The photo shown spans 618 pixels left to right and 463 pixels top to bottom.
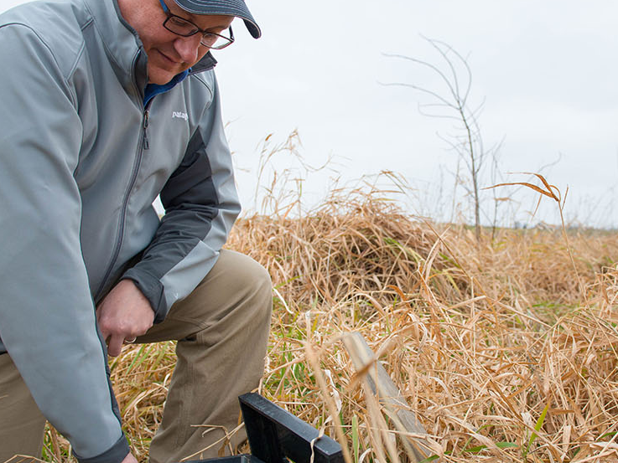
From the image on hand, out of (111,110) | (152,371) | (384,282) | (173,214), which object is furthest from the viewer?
(384,282)

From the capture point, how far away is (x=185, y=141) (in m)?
2.20

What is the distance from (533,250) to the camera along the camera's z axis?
4933 millimetres

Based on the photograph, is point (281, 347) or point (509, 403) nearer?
point (509, 403)

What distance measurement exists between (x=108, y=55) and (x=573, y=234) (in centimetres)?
522

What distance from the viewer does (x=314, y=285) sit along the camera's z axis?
12.5ft

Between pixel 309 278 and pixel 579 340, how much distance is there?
1.86 metres

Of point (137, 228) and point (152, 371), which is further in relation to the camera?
point (152, 371)

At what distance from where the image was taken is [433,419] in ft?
6.58

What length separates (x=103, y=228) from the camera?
6.59 feet

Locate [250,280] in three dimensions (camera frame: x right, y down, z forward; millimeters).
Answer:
(-185, 162, 2293)

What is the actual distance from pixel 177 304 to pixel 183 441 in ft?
1.43

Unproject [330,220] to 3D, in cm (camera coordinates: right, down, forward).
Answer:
(15, -7, 446)

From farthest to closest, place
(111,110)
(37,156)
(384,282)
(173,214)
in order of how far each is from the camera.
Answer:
(384,282) > (173,214) > (111,110) > (37,156)

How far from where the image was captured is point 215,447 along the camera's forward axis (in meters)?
2.17

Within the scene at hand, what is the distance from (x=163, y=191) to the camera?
2393mm

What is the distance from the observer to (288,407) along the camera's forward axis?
2.45 m

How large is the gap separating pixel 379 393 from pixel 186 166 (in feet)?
3.55

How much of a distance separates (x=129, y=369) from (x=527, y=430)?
1.62m

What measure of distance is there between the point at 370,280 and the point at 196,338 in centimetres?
210

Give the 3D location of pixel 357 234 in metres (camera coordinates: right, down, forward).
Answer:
(0.31, 0.02, 4.31)

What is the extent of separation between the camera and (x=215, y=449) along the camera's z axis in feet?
7.13

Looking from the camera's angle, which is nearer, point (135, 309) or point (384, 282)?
point (135, 309)
